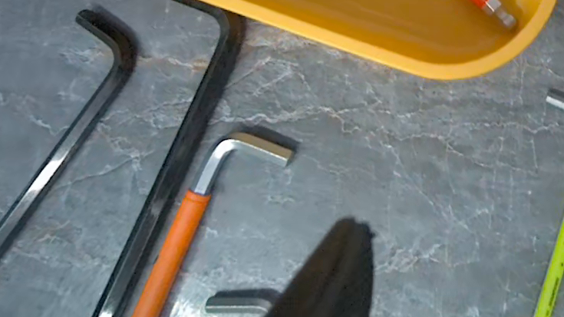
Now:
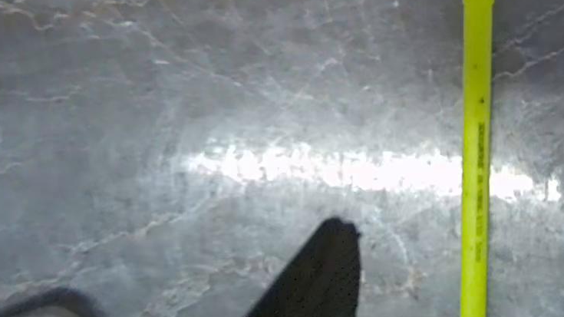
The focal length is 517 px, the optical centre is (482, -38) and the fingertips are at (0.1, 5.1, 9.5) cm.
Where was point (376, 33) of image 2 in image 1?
[513, 204]
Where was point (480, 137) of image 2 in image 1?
[554, 286]
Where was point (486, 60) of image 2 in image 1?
out of view
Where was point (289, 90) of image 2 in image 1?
[456, 218]
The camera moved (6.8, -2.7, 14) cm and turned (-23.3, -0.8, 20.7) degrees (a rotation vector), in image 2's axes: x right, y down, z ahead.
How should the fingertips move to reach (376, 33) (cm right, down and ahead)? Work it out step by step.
In image 1: (513, 204)
Lens distortion: small
With the camera's turn undone = (513, 204) rotated by (23.3, 0.8, -20.7) degrees = (558, -42)
Shift in x = 558 − 376 = 182 px
Pixels from centre = 558 − 482 = 76 px
Depth = (focal length × move right − pixels from centre × move ahead) / shift = (517 × 6.8 − 76 × 14) / 182 = (3515.6 − 1064) / 182 = 2451.6 / 182 = 13.5 cm
Right of the camera ≈ -2.8 cm
Down from the camera ≈ 1.7 cm
From the fingertips = (right, down, depth) − fingertips = (-2.8, 1.7, 13.5) − (0.1, 5.1, 9.5) = (-2.9, -3.4, 4.0) cm
Would closing now pinch that exact spot? no
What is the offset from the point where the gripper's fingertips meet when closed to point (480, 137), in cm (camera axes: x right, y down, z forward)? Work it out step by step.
In image 1: (554, 286)
Lens distortion: small
With the camera's turn undone = (554, 286) rotated by (23.3, 0.8, -20.7) degrees = (612, 7)
Shift in x = 612 − 480 = 132 px
Pixels from centre = 612 − 482 = 130 px
Depth = (focal length × move right − pixels from centre × move ahead) / shift = (517 × 6.8 − 130 × 14) / 132 = (3515.6 − 1820) / 132 = 1695.6 / 132 = 12.8 cm
Right of the camera ≈ -0.1 cm
Down from the camera ≈ 4.1 cm
From the fingertips = (right, down, depth) − fingertips = (-0.1, 4.1, 12.8) − (0.1, 5.1, 9.5) = (-0.2, -1.0, 3.3) cm
Would closing now pinch that exact spot? no
